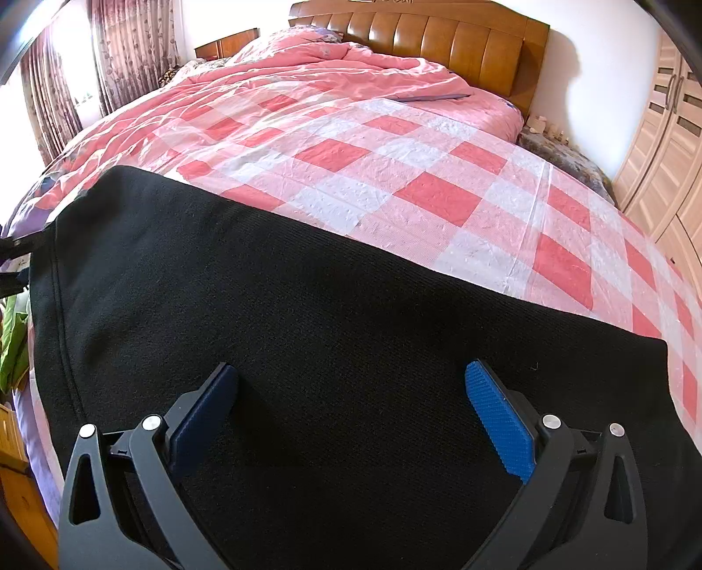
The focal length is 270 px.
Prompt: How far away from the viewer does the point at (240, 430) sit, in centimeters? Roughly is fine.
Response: About 10 cm

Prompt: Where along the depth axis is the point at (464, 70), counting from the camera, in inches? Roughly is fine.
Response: About 37 in

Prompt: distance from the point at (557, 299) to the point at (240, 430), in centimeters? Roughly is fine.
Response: About 20 cm

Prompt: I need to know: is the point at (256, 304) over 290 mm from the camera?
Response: No

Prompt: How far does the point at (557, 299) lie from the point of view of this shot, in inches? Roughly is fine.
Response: About 6 in

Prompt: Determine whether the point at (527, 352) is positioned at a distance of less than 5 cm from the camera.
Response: No

